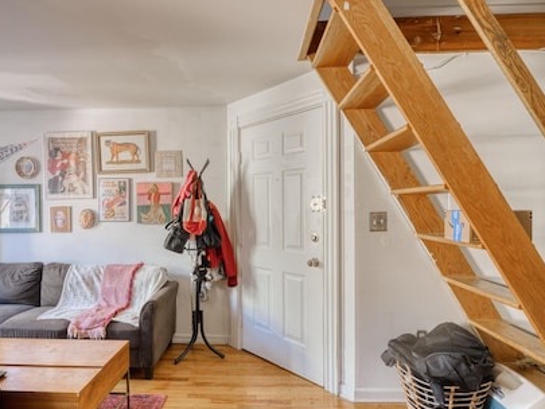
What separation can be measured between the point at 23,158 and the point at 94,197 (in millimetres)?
817

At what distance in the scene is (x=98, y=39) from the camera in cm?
208

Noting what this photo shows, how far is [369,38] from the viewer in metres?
1.73

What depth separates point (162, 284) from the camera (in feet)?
10.6

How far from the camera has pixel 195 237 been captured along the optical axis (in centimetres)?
317

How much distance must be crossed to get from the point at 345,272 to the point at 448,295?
64 centimetres

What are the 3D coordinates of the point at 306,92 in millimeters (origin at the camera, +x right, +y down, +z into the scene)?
(229, -828, 2866)

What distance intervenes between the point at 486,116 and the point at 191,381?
8.70 ft

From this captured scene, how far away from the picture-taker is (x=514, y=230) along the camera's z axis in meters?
1.71

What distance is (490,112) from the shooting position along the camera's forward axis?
252 centimetres

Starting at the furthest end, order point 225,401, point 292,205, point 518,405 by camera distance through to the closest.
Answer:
point 292,205, point 225,401, point 518,405

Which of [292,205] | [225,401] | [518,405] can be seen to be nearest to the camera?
[518,405]

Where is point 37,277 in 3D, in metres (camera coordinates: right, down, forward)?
(-2.17, 0.67, 3.20)

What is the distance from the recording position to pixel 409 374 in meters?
2.25

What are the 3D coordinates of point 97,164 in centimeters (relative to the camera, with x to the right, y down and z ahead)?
(-170, -39, 348)

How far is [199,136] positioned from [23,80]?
1507 mm

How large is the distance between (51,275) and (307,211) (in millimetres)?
2359

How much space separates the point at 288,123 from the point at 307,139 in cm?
24

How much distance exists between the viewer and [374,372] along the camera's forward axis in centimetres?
259

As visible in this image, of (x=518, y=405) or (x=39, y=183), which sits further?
(x=39, y=183)

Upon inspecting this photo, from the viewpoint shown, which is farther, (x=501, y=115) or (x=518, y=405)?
(x=501, y=115)

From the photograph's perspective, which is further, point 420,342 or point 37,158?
point 37,158

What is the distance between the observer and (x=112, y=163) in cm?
348
